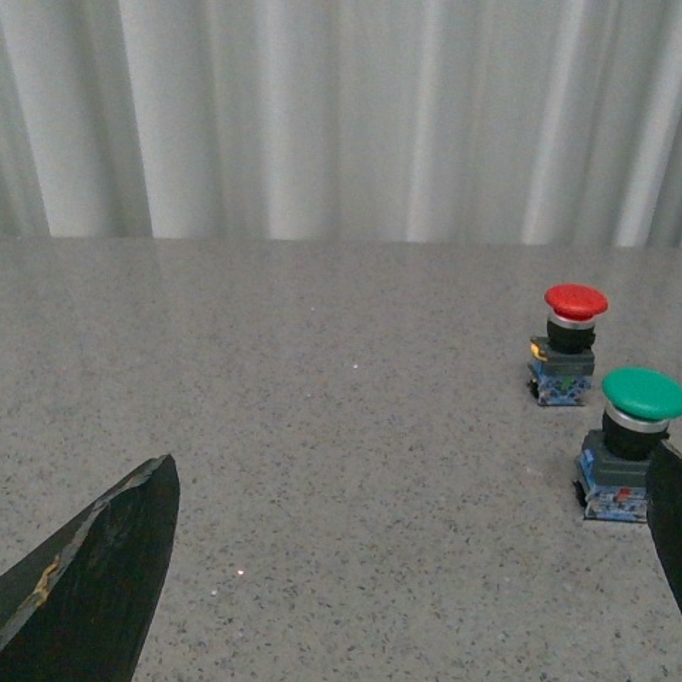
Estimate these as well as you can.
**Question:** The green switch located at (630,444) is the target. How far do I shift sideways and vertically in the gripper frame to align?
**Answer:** It's 12.6 centimetres to the right and 10.6 centimetres down in the gripper's frame.

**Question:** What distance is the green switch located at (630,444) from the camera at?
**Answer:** It's about 27.1 centimetres away.

